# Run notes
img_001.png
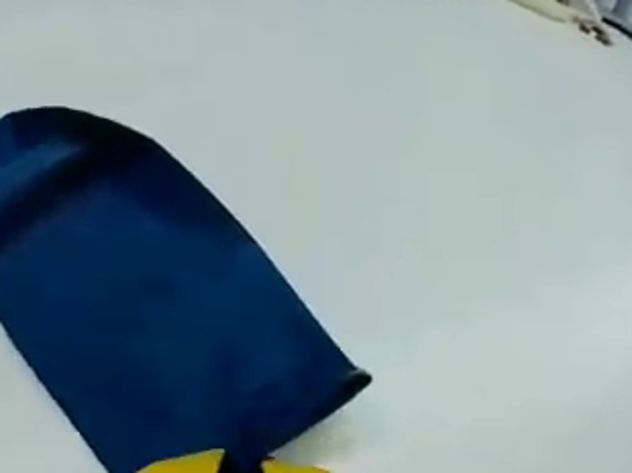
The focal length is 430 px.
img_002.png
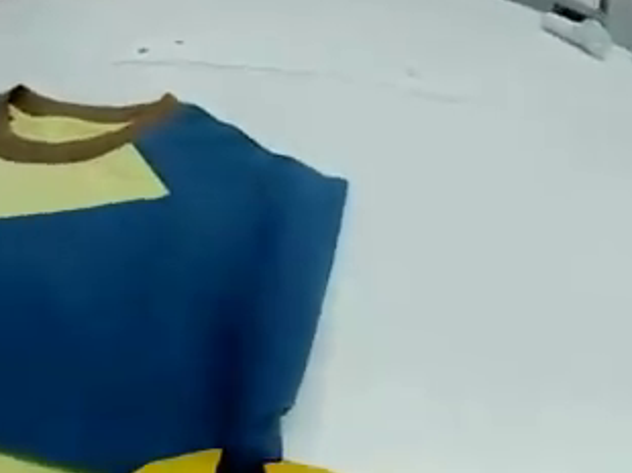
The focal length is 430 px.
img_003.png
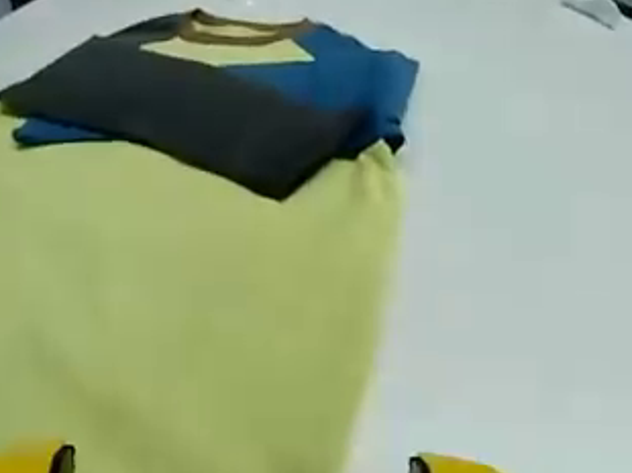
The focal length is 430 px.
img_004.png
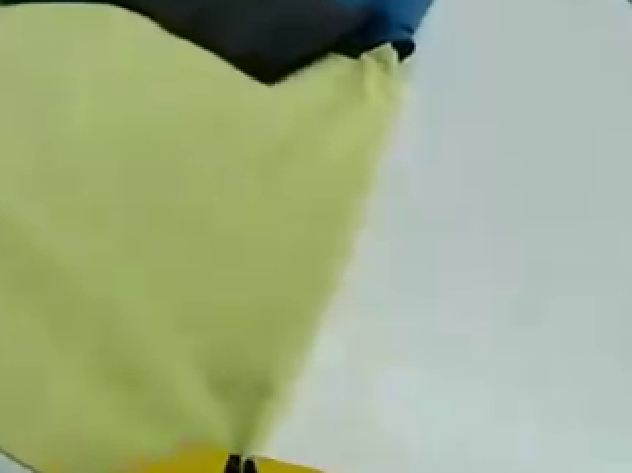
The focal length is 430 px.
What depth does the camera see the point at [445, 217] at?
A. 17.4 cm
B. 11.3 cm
A
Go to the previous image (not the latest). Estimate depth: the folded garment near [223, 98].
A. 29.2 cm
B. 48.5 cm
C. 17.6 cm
A
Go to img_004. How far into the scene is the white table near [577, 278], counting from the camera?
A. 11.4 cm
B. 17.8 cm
B
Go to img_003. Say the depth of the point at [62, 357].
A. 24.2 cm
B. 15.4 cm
B
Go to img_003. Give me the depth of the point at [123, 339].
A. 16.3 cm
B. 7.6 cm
A
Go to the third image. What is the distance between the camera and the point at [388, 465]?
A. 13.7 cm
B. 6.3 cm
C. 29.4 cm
A
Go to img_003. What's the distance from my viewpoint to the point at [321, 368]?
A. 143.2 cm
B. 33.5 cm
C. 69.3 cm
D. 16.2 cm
D
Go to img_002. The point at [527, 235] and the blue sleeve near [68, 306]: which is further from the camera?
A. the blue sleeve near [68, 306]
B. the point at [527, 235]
B
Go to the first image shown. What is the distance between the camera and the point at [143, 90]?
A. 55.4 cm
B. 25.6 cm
B
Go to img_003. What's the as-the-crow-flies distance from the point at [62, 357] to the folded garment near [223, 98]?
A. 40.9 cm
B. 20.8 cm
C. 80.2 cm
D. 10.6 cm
B
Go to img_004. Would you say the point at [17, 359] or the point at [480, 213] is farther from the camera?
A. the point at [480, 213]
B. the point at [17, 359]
A
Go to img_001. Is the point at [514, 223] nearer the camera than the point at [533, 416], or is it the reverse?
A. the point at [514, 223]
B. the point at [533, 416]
B
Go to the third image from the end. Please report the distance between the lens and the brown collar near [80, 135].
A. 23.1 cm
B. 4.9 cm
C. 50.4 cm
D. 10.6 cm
A
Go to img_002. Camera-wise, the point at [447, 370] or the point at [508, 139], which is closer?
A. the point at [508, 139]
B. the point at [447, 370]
B
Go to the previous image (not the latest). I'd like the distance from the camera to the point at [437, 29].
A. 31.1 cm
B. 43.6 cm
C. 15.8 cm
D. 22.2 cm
B
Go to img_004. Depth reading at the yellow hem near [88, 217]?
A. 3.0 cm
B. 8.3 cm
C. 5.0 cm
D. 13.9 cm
D
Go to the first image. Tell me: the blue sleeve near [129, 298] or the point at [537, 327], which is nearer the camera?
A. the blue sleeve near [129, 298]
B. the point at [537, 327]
A
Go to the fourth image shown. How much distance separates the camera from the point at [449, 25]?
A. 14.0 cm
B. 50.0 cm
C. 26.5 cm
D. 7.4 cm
C
